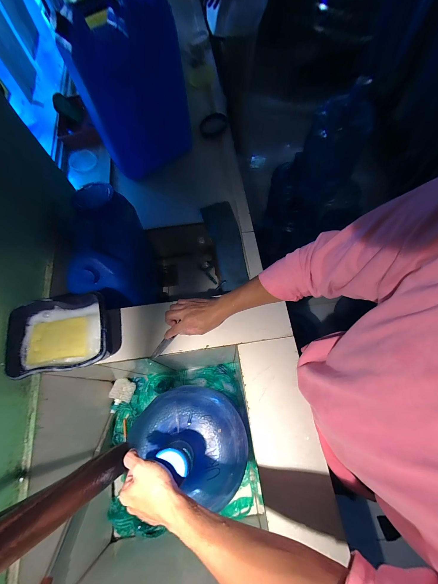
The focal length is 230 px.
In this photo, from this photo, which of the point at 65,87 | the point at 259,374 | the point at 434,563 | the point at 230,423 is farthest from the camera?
the point at 65,87

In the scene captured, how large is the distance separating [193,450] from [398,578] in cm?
32.2

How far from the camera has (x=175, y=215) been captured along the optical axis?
3.543ft

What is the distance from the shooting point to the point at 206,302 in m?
0.527

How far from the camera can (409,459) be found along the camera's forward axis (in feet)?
0.610

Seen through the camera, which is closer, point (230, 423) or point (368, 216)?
point (368, 216)

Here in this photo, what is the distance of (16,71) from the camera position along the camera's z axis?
955mm

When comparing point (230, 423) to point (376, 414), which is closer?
point (376, 414)

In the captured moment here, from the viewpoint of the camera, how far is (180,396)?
0.474 metres

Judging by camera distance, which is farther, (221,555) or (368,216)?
(368,216)

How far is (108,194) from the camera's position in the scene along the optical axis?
2.185 ft

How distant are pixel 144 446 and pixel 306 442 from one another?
1.086 feet

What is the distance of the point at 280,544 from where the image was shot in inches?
8.72

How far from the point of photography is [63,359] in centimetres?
49.0

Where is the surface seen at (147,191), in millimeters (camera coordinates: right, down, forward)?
(-301, -413, 1036)

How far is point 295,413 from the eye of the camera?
45.9 centimetres

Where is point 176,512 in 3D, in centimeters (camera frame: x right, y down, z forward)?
(-5.3, 28.2, 25.8)

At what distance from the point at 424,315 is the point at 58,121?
1479 mm

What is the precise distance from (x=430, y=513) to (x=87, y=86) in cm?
114.2

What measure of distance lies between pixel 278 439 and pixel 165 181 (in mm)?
1015

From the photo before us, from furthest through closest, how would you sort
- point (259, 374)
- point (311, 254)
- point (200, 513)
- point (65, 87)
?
point (65, 87)
point (259, 374)
point (311, 254)
point (200, 513)

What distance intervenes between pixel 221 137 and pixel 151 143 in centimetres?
33.4

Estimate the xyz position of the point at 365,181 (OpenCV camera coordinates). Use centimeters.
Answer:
(85.3, -61.5, 136.6)
